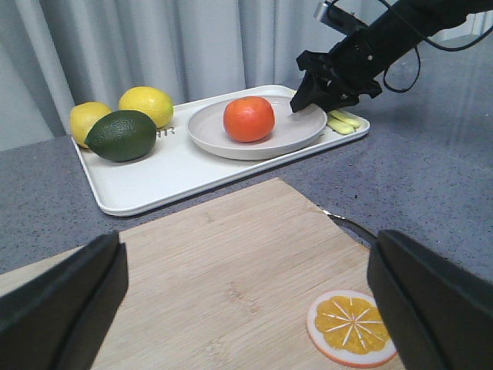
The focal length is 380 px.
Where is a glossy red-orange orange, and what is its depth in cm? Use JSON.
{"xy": [249, 119], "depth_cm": 48.3}
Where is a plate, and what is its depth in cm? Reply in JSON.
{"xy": [296, 130], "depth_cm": 55.7}
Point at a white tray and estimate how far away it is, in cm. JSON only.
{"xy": [179, 169], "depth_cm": 47.1}
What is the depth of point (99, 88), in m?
0.611
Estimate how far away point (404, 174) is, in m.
0.438
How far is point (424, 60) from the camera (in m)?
0.852
